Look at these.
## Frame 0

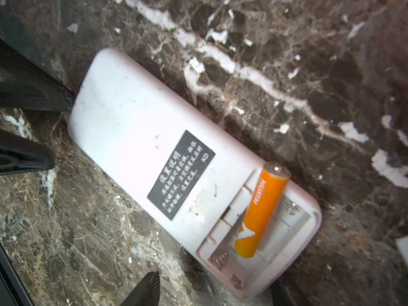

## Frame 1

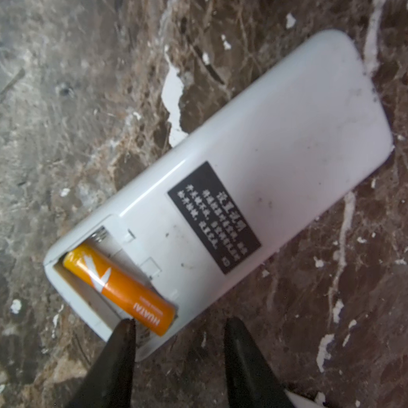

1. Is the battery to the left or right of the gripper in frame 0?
right
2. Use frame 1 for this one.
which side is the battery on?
left
